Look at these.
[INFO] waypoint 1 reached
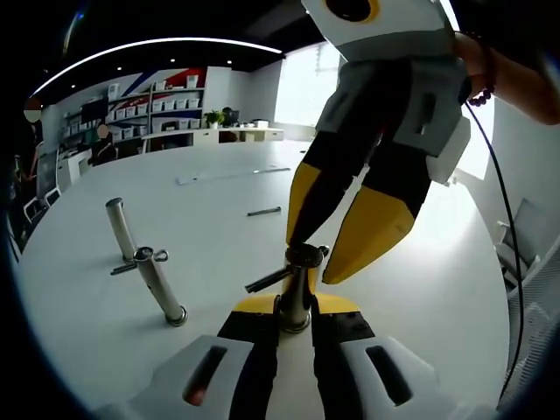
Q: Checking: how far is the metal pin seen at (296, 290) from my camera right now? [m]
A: about 0.094 meters
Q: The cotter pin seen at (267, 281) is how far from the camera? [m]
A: about 0.083 meters
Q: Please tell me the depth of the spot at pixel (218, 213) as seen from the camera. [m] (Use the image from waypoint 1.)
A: about 0.245 meters
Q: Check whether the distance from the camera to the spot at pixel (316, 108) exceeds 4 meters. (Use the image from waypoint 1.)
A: no
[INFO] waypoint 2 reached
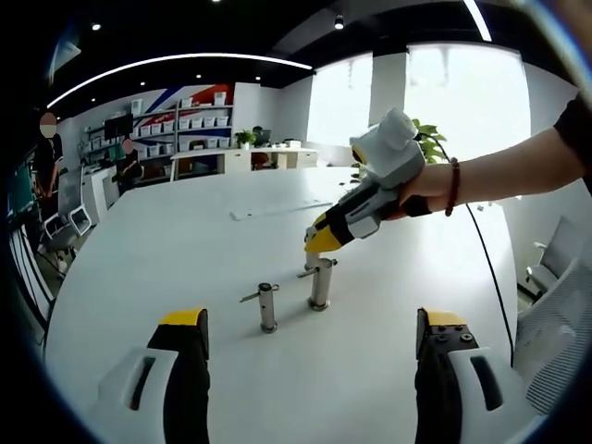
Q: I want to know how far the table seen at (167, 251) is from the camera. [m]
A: about 0.290 meters
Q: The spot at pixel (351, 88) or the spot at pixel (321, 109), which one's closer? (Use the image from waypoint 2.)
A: the spot at pixel (351, 88)
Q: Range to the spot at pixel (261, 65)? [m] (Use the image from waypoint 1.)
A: about 3.885 meters
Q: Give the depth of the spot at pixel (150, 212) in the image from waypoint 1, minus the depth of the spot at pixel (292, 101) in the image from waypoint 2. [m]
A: -4.143 meters
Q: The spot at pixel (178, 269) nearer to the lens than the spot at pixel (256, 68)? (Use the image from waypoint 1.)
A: yes
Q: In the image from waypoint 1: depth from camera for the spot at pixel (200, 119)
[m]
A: about 3.942 meters
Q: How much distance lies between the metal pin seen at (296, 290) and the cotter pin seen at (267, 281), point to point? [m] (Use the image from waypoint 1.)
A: about 0.020 meters
